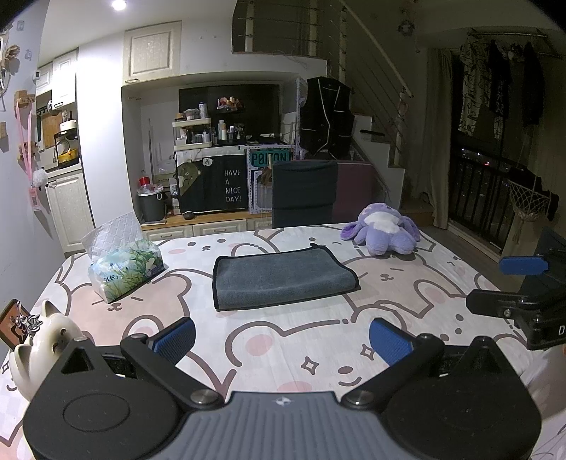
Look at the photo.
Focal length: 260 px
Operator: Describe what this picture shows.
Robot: A black gripper with blue pads reaches over a white patterned surface holding a dark cloth, a purple plush toy, a plastic bag with green contents and a white animal-shaped object, with a kitchen area and a staircase behind.
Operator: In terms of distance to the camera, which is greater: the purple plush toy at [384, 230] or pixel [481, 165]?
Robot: pixel [481, 165]
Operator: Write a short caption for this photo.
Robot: Robot gripper over a patterned tabletop
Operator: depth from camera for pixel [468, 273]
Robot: about 0.61 metres
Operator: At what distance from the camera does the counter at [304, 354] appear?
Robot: about 0.41 metres
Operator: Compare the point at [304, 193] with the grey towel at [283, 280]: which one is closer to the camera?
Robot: the grey towel
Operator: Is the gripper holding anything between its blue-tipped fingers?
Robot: No, it's empty.
